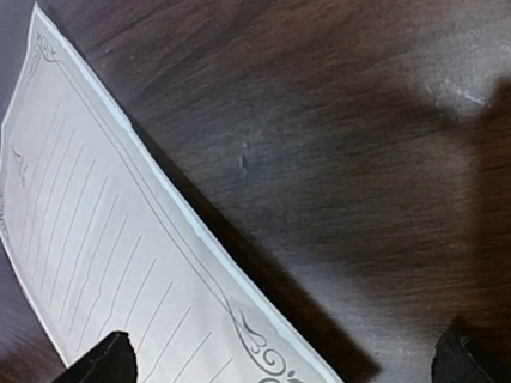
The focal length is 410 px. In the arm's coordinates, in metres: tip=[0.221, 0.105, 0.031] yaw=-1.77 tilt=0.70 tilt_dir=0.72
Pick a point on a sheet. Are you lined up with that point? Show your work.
Sheet: pixel (111, 253)
Where the gripper would land if it went straight down: (329, 325)
Offset right in the picture ≈ -0.108 m
Offset up in the picture ≈ 0.006 m
Picture right, in the arm's axes = (cos(yaw), sin(yaw)) = (cos(-1.77), sin(-1.77)) = (-0.198, -0.980)
Picture up, in the arm's axes = (-sin(yaw), cos(yaw)) = (0.980, -0.198)
Move = offset right × picture right + offset up × picture up = -0.108 × (-0.198, -0.980) + 0.006 × (0.980, -0.198) = (0.027, 0.105) m
Goal = tip + move = (0.221, 0.105) + (0.027, 0.105) = (0.248, 0.210) m
Distance to move = √(0.027² + 0.105²) = 0.108 m
Lined up (within 0.02 m)? 0.108 ≥ 0.02, so no
